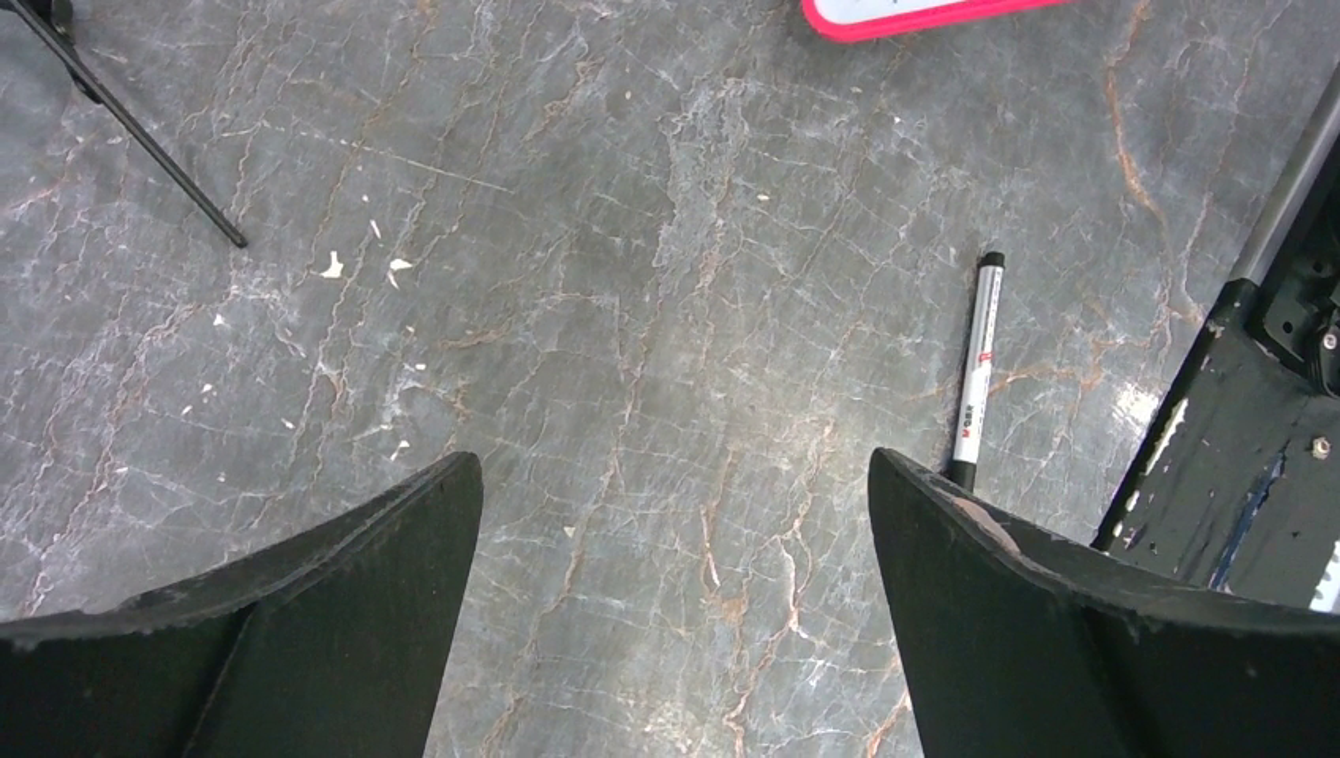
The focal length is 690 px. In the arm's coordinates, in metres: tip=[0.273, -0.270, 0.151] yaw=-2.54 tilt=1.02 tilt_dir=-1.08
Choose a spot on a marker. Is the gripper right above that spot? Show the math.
Marker: at (993, 261)
Going straight down, the gripper lands at: (620, 467)
Error right in the picture ≈ 0.172 m
Error up in the picture ≈ 0.094 m
Picture right, in the arm's axes = (cos(yaw), sin(yaw)) = (cos(-2.54), sin(-2.54)) = (-0.824, -0.566)
Picture up, in the arm's axes = (-sin(yaw), cos(yaw)) = (0.566, -0.824)
Move = error right × picture right + error up × picture up = 0.172 × (-0.824, -0.566) + 0.094 × (0.566, -0.824) = (-0.089, -0.175) m
New position = tip + move = (0.273, -0.270) + (-0.089, -0.175) = (0.184, -0.445) m
Length of the move = √((-0.089)² + (-0.175)²) = 0.196 m
Lined up (within 0.02 m)? 0.196 ≥ 0.02, so no
